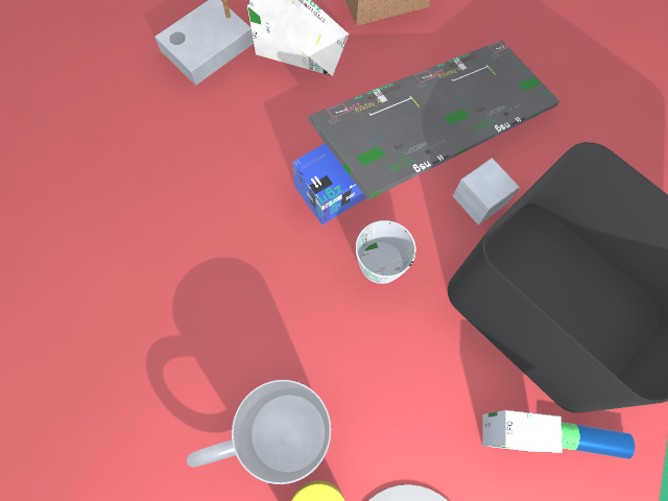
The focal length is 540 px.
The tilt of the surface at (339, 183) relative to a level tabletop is 0 degrees.
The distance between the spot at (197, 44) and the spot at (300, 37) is 109 millimetres.
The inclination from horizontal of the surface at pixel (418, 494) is 0 degrees.
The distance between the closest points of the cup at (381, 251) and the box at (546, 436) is 136 millimetres.
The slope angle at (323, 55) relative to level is 38 degrees.
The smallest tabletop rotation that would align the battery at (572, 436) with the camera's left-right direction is 9 degrees.
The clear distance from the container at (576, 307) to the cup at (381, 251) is 40 millimetres.
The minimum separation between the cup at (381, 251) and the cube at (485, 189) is 75 millimetres.
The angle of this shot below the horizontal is 70 degrees.
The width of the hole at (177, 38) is 17 millimetres.
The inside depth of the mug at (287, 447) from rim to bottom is 79 millimetres.
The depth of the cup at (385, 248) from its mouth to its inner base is 37 millimetres.
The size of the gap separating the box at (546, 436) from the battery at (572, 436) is 8 millimetres.
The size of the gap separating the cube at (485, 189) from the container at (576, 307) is 12 millimetres.
